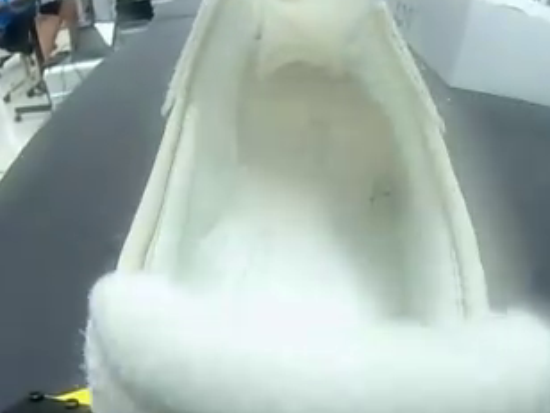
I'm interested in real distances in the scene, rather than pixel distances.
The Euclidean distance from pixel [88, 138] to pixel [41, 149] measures 0.040 m.
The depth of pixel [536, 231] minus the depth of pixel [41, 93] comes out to -1.975 m.
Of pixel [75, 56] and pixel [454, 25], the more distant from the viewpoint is pixel [75, 56].
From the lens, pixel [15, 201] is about 0.205 m away.
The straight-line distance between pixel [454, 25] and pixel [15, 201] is 0.396 m.
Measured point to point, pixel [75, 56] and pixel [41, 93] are 0.698 m apart.
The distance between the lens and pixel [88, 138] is 0.253 m.
